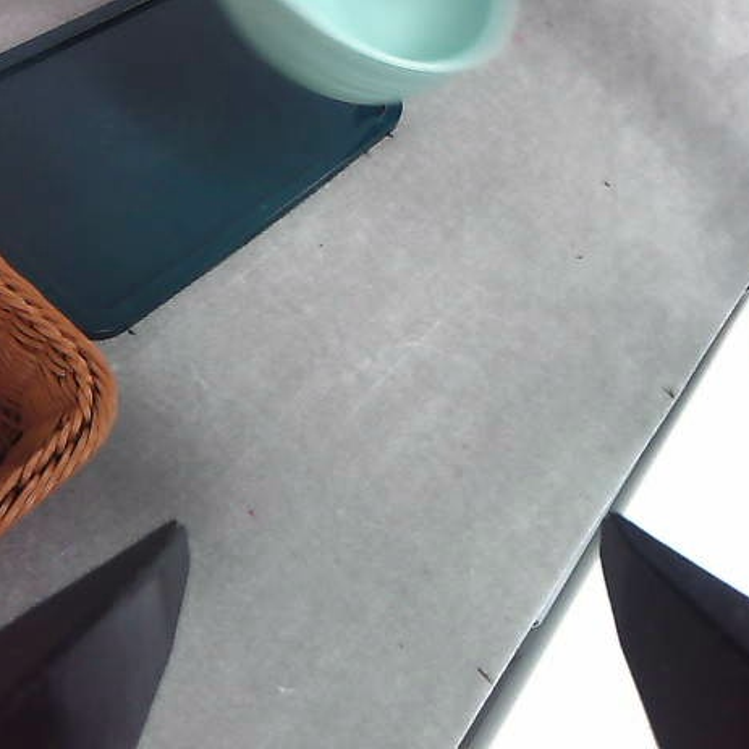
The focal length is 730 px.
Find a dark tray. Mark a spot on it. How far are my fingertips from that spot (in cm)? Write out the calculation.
Where the fingertips would meet: at (403, 538), depth ≈ 12.3 cm
Dark tray: at (128, 146), depth ≈ 40.7 cm
Ahead = object depth − fingertip depth = 40.7 − 12.3 = 28.4 cm
Right of the fingertips ≈ -14.9 cm
Down from the fingertips ≈ -14.9 cm
Straight-line distance = √(ahead² + right² + down²) = √(28.4² + (-14.9)² + (-14.9)²) = 35.4 cm
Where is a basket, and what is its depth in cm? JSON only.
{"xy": [16, 392], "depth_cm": 32.0}
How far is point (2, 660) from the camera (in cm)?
8.0
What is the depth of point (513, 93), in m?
0.54
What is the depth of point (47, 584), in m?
0.32
